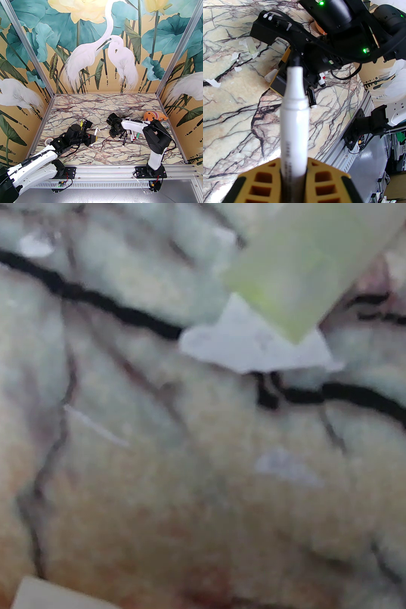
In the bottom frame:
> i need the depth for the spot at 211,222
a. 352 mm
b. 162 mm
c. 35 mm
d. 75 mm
d
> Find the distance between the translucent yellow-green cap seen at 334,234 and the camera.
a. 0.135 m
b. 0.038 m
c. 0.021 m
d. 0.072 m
d
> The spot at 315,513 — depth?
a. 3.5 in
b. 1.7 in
a
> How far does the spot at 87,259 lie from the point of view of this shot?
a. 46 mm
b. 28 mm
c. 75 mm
c
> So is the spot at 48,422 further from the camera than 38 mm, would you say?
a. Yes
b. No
a
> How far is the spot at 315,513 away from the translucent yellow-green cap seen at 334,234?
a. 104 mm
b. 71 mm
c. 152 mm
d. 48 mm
d
